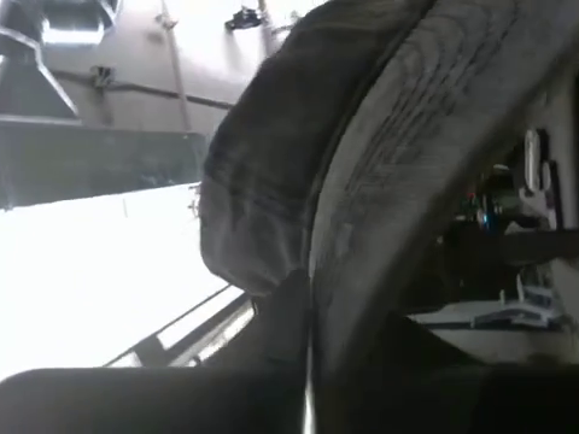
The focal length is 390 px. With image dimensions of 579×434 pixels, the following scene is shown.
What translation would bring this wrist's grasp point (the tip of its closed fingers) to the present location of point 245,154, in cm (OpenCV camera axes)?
(-2.6, -4.3, 4.1)

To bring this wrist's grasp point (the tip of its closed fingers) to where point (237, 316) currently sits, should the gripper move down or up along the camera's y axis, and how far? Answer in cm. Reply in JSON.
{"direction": "down", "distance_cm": 51.3}

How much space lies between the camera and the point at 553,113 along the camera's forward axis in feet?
2.930

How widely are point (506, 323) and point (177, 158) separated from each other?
360.3 centimetres

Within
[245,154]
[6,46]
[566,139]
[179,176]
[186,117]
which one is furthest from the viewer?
[186,117]

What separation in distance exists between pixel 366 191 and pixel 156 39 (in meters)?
3.537

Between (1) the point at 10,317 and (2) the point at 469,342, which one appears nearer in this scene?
(1) the point at 10,317

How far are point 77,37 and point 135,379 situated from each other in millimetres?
2253

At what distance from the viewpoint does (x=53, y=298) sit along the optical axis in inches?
81.87

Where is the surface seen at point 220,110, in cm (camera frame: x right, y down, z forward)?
(-68.7, -105.5, 386.2)

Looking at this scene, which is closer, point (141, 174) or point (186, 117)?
point (141, 174)

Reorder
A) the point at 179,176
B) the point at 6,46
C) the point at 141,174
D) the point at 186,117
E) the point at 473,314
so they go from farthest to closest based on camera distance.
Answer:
the point at 473,314
the point at 186,117
the point at 179,176
the point at 141,174
the point at 6,46

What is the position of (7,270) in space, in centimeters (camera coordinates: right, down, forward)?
(-139.3, 26.5, 188.9)

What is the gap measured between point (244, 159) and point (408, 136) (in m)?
0.079

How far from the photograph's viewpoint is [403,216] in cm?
7.6

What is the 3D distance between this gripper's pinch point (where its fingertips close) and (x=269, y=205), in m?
0.047

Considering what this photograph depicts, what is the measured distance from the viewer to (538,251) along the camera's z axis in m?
0.556

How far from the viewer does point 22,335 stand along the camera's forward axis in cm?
190.7

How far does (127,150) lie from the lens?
2154 mm

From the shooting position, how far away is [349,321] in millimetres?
78

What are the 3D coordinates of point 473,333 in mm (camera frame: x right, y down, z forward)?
(1999, 1266, 4252)

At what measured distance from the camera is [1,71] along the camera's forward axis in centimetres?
156.0

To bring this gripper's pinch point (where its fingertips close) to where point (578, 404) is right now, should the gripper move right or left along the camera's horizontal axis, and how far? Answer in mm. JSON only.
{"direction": "right", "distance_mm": 18}

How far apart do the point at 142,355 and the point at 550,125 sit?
4.966 feet

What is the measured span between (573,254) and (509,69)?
597 millimetres

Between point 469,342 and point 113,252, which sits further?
point 469,342

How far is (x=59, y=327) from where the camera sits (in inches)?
81.91
